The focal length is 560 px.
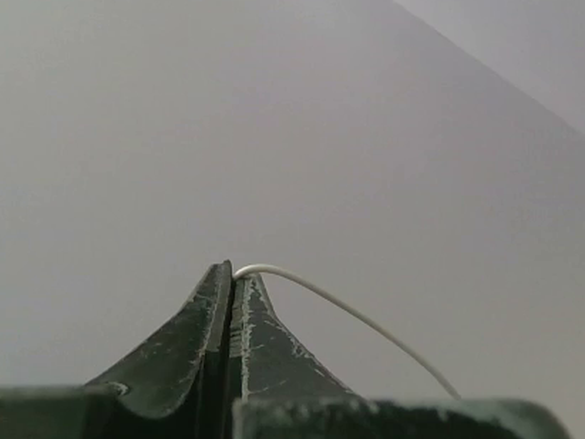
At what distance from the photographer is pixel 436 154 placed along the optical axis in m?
0.850

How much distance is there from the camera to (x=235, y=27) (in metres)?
0.819

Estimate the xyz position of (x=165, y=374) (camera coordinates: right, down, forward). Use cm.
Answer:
(-1.8, 2.2, 8.0)

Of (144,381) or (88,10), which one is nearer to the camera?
(144,381)

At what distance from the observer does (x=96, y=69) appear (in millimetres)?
744

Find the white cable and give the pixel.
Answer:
(360,317)

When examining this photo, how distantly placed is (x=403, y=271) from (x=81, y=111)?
49.0 cm

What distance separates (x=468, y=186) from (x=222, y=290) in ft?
2.561

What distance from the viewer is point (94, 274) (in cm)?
67.2

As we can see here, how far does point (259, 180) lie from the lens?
2.504 feet

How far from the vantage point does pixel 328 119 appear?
2.685 feet

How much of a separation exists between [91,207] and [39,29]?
27.1cm

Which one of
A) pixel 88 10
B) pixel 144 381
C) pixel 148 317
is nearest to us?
pixel 144 381

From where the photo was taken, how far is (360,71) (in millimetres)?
855

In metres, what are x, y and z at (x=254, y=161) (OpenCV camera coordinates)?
(-0.054, -0.081, 0.769)

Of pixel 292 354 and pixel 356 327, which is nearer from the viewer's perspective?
pixel 292 354

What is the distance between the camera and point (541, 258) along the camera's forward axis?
84.6 cm

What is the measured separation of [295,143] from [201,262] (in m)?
0.220
